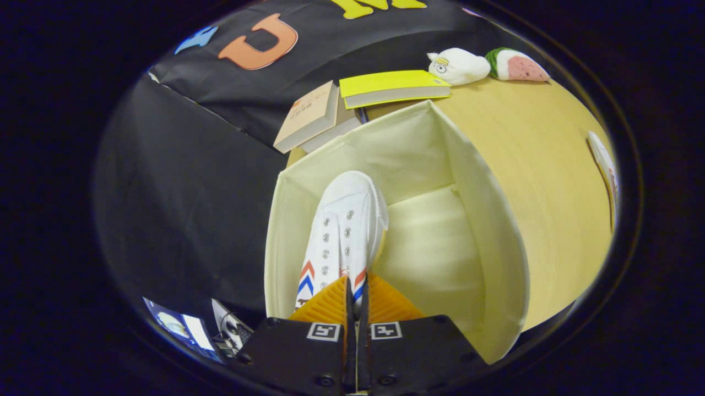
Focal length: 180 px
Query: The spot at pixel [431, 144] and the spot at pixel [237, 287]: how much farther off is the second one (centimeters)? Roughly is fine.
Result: 36 cm
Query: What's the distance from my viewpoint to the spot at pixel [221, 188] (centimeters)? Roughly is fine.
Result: 58 cm
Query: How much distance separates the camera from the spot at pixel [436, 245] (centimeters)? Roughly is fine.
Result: 24 cm
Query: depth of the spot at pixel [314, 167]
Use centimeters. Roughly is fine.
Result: 22 cm
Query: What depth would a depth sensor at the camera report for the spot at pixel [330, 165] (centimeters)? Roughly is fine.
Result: 21 cm
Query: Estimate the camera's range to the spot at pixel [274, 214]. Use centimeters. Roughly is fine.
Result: 20 cm
